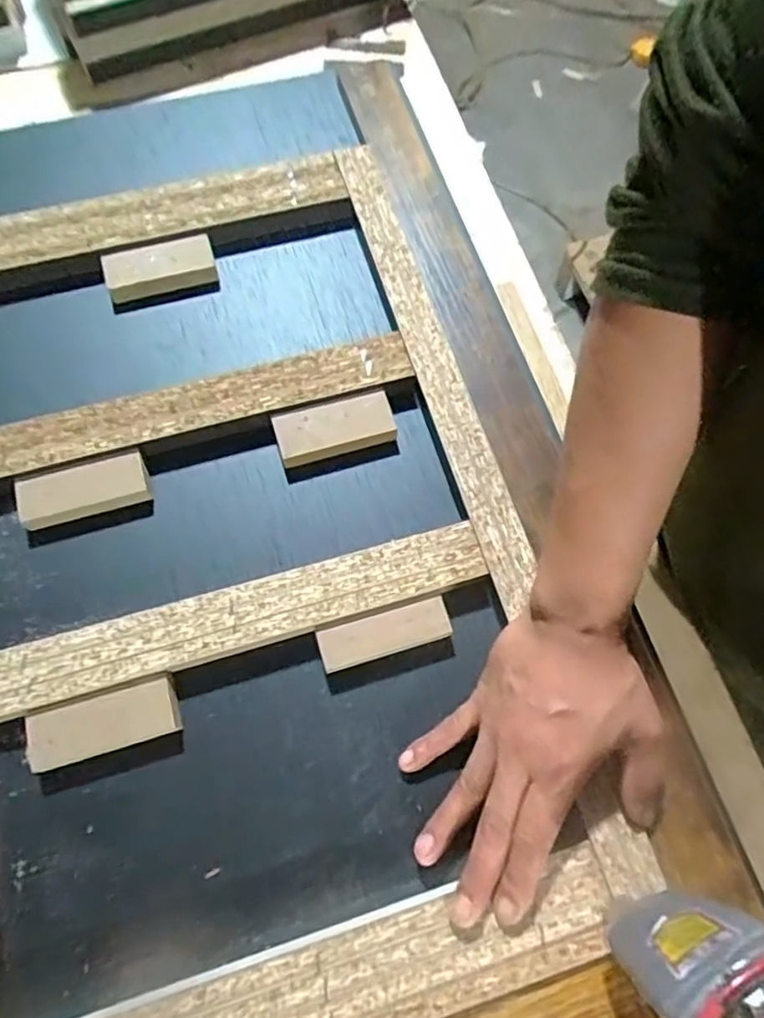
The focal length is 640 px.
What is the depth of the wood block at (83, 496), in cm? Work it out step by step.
Opposite edges: (16, 508), (148, 475)
Physical size ≈ 8.8 cm
Size in the image = √((148 − 16)² + (508 − 475)²) = 136 px
Distance = focal length × physical size / size in the image = 640 × 8.8 / 136 = 41.4 cm
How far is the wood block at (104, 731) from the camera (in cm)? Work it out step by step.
Opposite edges: (25, 747), (178, 702)
Physical size ≈ 9.1 cm
Size in the image = √((178 − 25)² + (747 − 702)²) = 159 px
Distance = focal length × physical size / size in the image = 640 × 9.1 / 159 = 36.6 cm
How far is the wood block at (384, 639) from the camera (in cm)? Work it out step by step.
Opposite edges: (319, 654), (448, 614)
Physical size ≈ 8.3 cm
Size in the image = √((448 − 319)² + (654 − 614)²) = 135 px
Distance = focal length × physical size / size in the image = 640 × 8.3 / 135 = 39.3 cm
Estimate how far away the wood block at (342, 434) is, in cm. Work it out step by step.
Opposite edges: (277, 443), (392, 413)
Physical size ≈ 8.2 cm
Size in the image = √((392 − 277)² + (443 − 413)²) = 119 px
Distance = focal length × physical size / size in the image = 640 × 8.2 / 119 = 44.1 cm
